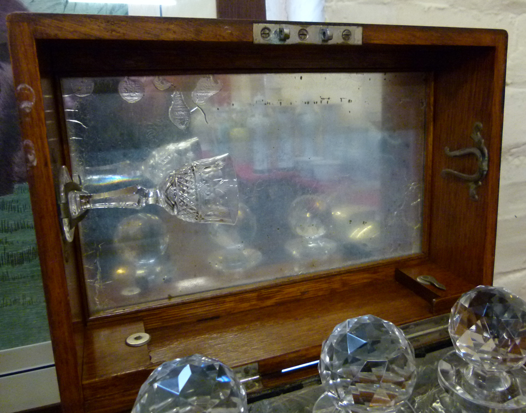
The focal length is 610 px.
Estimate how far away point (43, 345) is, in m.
0.425
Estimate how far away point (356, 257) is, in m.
0.457
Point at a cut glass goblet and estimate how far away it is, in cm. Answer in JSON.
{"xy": [171, 194], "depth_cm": 38.2}
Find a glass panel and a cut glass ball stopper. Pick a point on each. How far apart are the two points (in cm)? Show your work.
Glass panel: pixel (280, 165), depth ~ 42.4 cm
Cut glass ball stopper: pixel (367, 366), depth ~ 30.6 cm
Gap across the image ~ 11.6 cm
Depth gap = 42.4 - 30.6 = 11.8 cm
Straight-line distance = sqrt(gap across the image**2 + depth gap**2) = sqrt(11.6**2 + 11.8**2) = 16.5 cm
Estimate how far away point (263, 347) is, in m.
0.374
